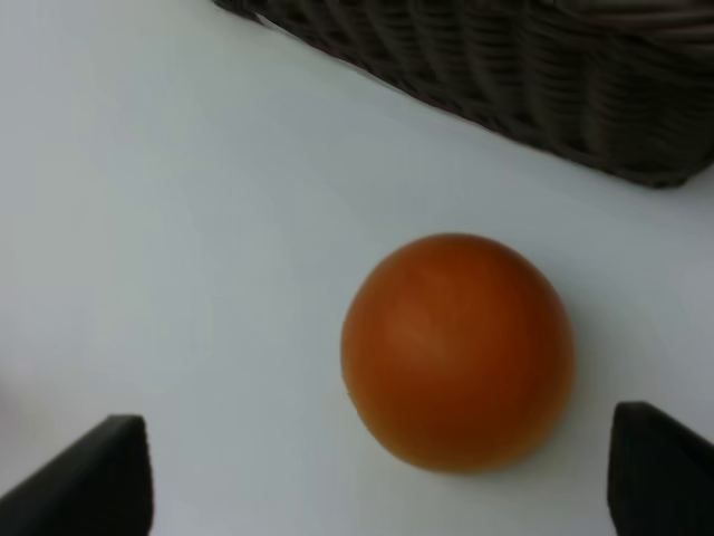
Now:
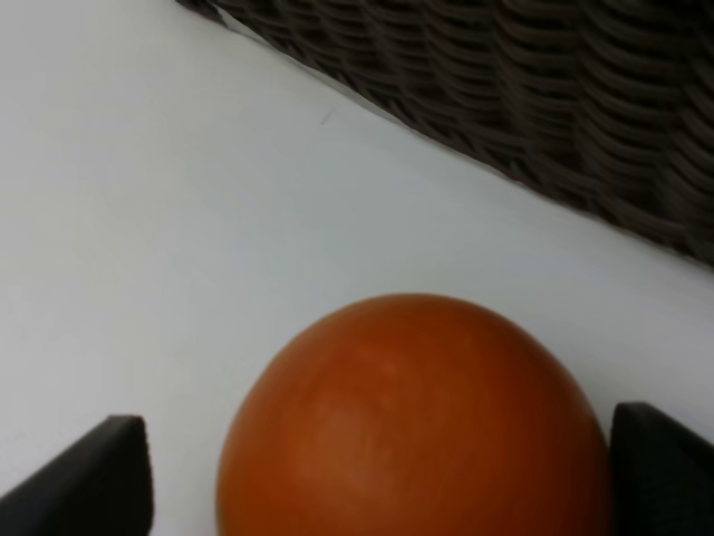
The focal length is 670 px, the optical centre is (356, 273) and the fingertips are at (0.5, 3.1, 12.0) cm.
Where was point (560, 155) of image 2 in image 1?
[520, 115]
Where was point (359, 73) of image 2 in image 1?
[373, 61]
